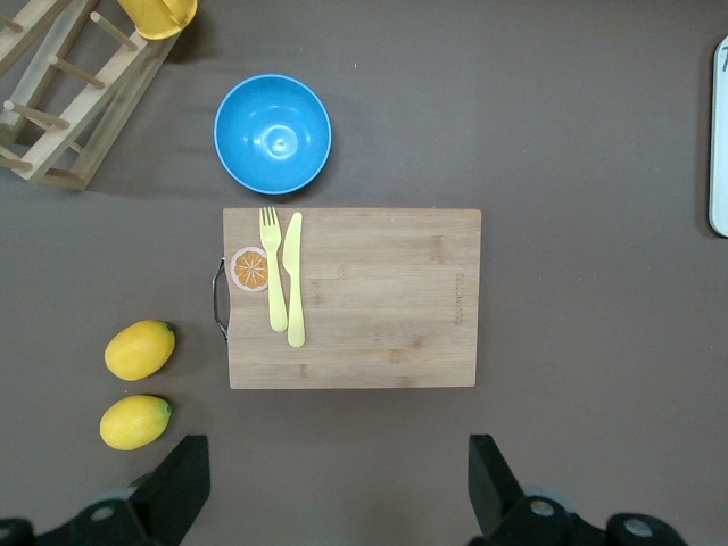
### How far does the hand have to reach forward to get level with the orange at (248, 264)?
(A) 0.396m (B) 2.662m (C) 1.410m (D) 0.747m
(A) 0.396m

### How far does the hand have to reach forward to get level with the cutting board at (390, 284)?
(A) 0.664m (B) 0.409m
(B) 0.409m

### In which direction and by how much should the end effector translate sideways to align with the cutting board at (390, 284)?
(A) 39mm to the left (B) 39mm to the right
(B) 39mm to the right

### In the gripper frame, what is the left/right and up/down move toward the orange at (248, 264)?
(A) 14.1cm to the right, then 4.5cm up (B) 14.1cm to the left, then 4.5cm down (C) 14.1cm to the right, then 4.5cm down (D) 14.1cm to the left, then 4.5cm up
(D) 14.1cm to the left, then 4.5cm up

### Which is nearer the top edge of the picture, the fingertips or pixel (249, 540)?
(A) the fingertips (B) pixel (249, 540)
(A) the fingertips

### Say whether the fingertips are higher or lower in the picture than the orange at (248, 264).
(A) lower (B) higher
(A) lower

